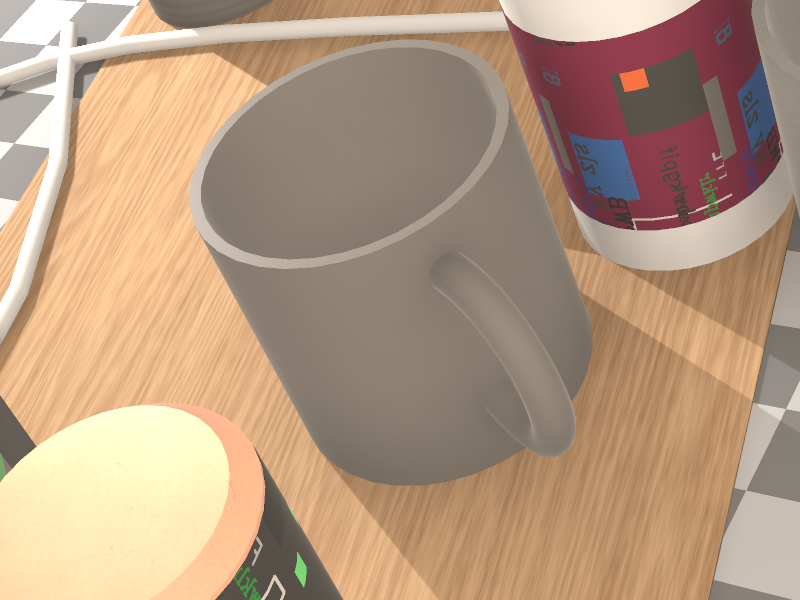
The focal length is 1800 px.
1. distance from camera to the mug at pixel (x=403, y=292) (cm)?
about 40.4 cm
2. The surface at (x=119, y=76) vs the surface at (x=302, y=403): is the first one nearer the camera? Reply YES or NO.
NO
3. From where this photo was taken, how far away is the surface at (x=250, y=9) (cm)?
about 63.1 cm
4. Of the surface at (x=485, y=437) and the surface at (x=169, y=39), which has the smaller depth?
the surface at (x=485, y=437)
